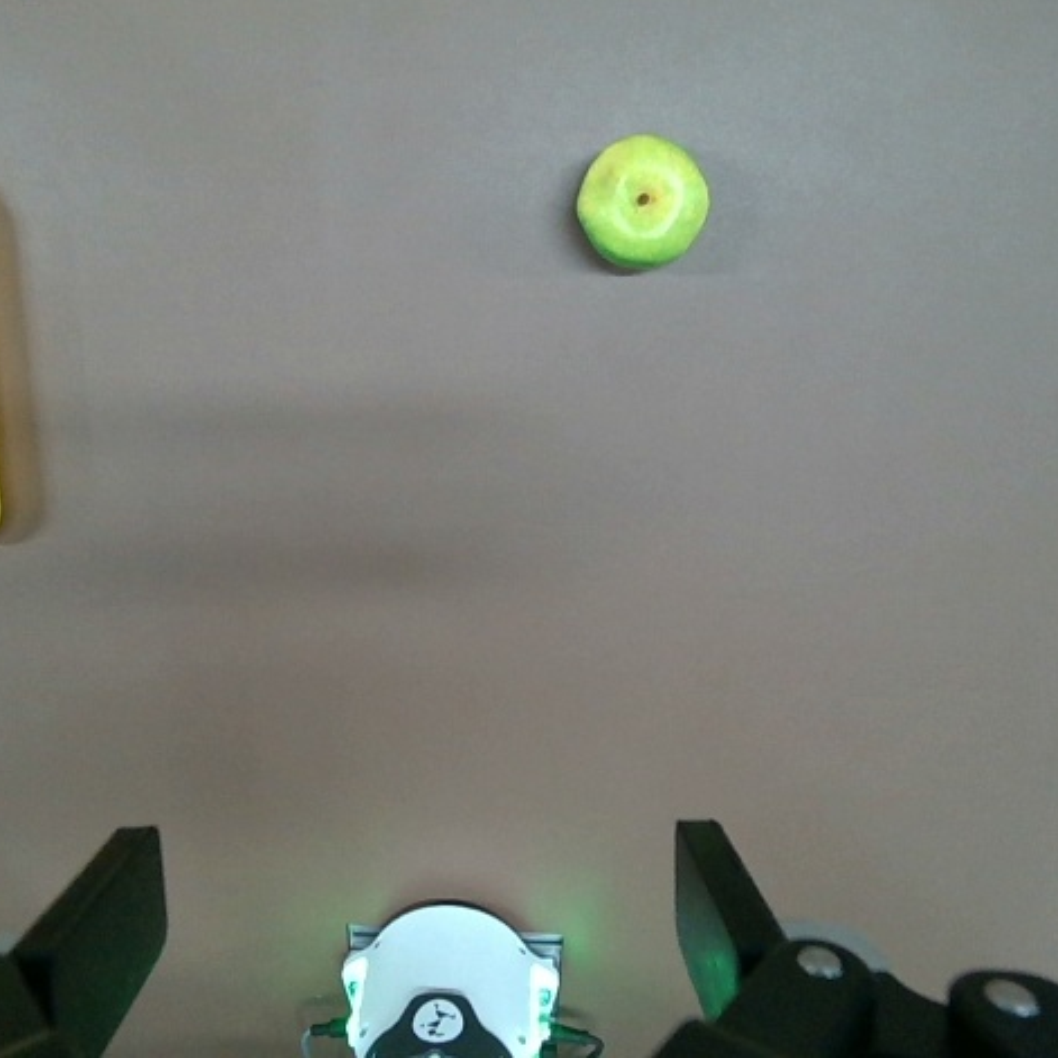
What's the camera's distance to the apple at (643, 203)?
Answer: 53.0 cm
How wide is the apple at (643, 203) where the fingers would close on it?
Answer: 7.7 cm
